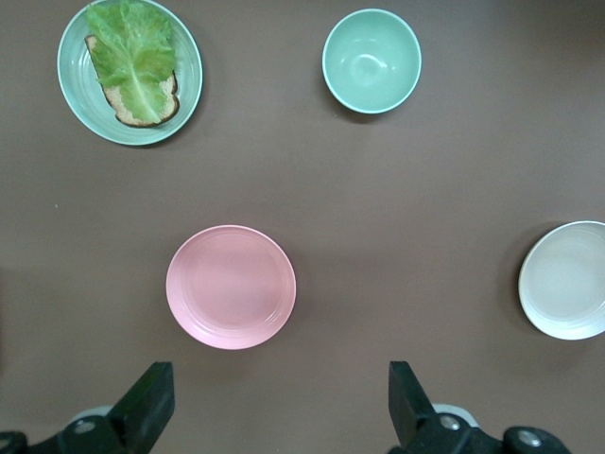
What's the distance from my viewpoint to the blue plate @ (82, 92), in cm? 52.5
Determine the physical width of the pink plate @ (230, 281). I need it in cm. 19.8
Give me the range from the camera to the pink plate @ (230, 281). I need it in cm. 58.5
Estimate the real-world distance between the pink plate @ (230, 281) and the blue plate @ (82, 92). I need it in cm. 35.1
